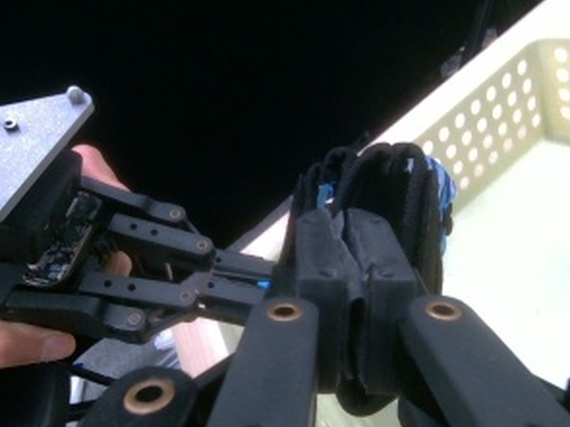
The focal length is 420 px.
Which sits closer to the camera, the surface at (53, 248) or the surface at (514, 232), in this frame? the surface at (53, 248)
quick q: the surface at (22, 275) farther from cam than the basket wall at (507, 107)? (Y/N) N
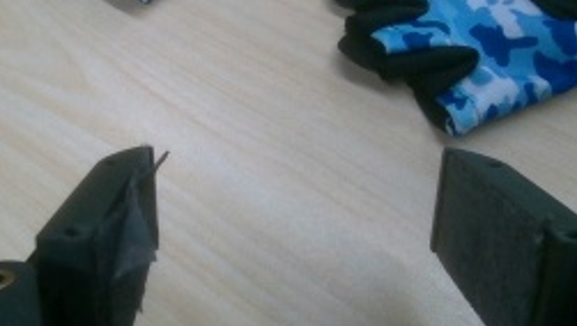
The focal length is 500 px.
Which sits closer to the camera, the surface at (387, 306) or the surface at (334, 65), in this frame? the surface at (387, 306)
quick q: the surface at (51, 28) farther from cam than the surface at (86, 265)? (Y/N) Y
